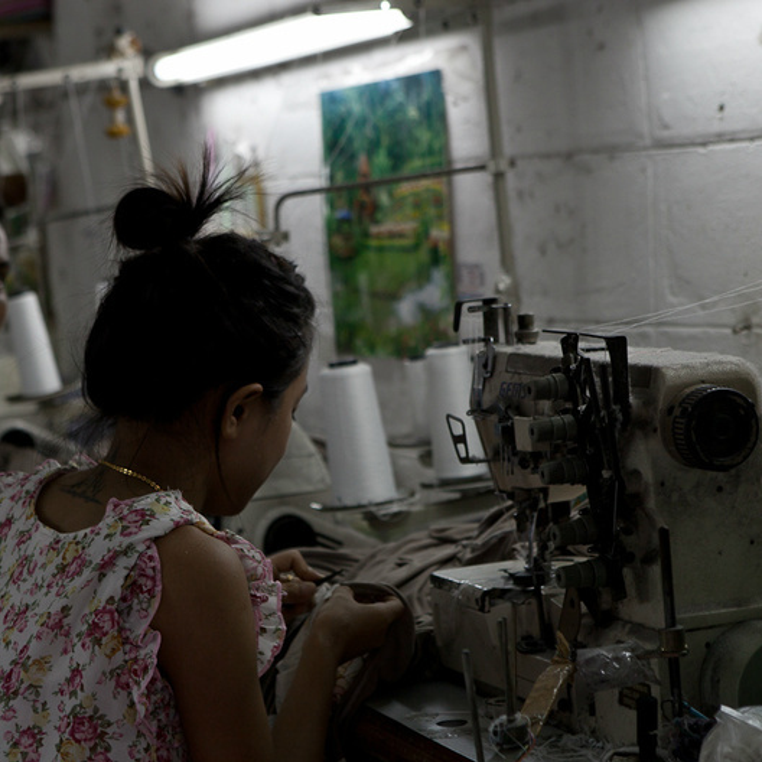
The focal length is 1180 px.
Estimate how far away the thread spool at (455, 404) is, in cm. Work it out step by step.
Opposite edges: (444, 346), (461, 479)
Physical size ≈ 23.9 cm
Size in pixels = √((461 − 444)² + (479 − 346)²) = 134 px
Distance from the camera = focal length × physical size ÷ size in pixels = 1180 × 23.9 ÷ 134 = 210.5 cm
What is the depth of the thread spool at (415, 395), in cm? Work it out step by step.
Opposite edges: (414, 359), (421, 443)
Physical size ≈ 17.1 cm
Size in pixels = √((421 − 414)² + (443 − 359)²) = 84 px
Distance from the camera = focal length × physical size ÷ size in pixels = 1180 × 17.1 ÷ 84 = 240.2 cm
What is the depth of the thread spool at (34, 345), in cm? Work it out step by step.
Opposite edges: (15, 295), (42, 397)
Physical size ≈ 30.8 cm
Size in pixels = √((42 − 15)² + (397 − 295)²) = 106 px
Distance from the camera = focal length × physical size ÷ size in pixels = 1180 × 30.8 ÷ 106 = 342.9 cm
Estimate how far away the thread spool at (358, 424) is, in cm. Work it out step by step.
Opposite edges: (340, 362), (368, 505)
Physical size ≈ 26.5 cm
Size in pixels = √((368 − 340)² + (505 − 362)²) = 146 px
Distance from the camera = focal length × physical size ÷ size in pixels = 1180 × 26.5 ÷ 146 = 214.2 cm
